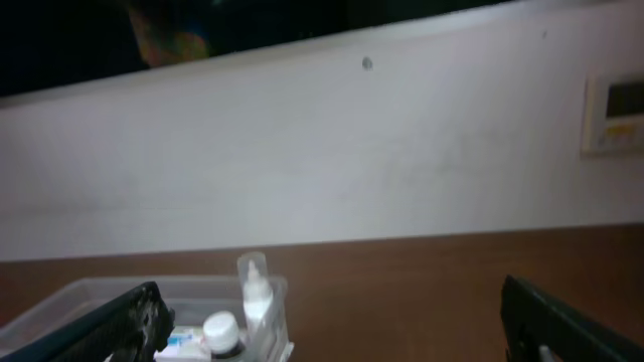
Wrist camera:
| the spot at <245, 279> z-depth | 35.8 centimeters |
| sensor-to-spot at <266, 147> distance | 64.3 centimeters |
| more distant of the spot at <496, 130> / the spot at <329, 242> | The spot at <329, 242> |
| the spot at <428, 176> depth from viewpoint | 60.9 centimeters |
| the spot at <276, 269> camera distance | 59.5 centimeters |
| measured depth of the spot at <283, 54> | 57.8 centimeters |
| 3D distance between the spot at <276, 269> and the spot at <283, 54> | 38.7 centimeters |
